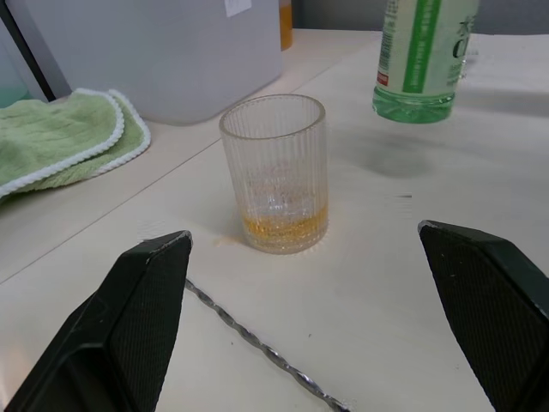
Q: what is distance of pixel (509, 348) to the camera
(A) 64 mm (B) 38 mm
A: A
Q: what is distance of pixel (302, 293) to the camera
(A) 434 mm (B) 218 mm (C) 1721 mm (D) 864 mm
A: B
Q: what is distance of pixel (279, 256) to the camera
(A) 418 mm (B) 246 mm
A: B
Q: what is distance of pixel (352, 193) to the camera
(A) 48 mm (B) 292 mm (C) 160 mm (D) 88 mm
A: B
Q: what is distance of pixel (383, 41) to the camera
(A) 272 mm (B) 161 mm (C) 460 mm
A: A
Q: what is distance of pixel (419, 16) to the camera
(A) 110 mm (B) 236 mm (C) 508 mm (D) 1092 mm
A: B
